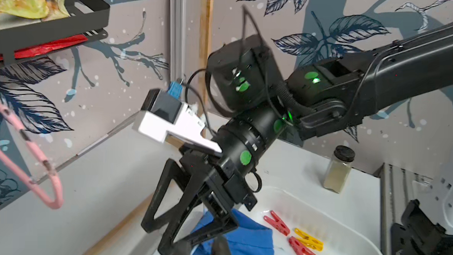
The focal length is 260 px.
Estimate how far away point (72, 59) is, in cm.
68.4
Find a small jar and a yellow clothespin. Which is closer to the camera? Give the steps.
Small jar: pixel (339, 169), depth ~ 60.9 cm
Yellow clothespin: pixel (314, 243), depth ~ 51.1 cm
Compare the depths: 51.1 < 60.9
Closer to the camera: yellow clothespin
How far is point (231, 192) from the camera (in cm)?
25.4
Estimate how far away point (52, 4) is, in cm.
42.6
